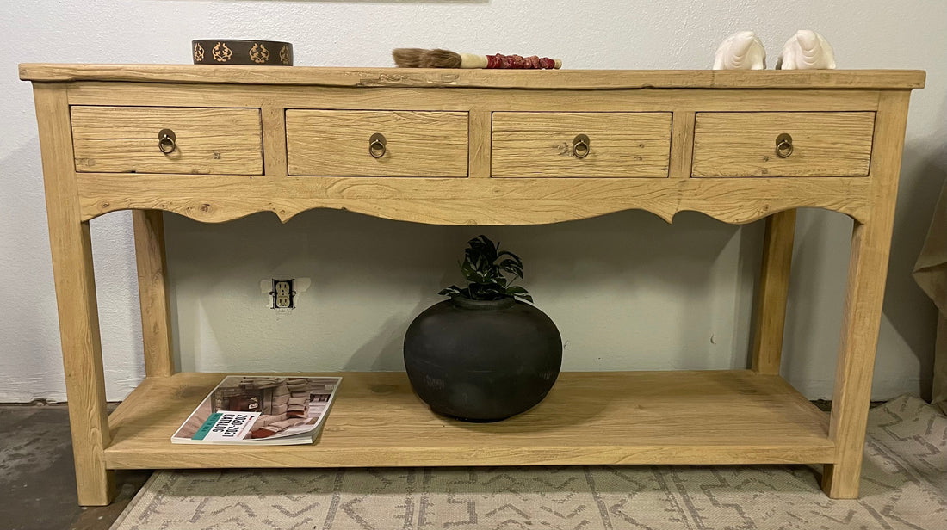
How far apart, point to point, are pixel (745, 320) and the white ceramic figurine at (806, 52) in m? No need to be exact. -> 0.8 m
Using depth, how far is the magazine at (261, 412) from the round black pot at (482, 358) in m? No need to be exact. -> 0.5 m
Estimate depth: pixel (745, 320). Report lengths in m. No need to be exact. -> 2.1 m
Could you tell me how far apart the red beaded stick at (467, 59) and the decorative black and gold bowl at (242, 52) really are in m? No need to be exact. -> 0.4 m
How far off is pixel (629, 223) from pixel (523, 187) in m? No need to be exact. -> 0.6 m
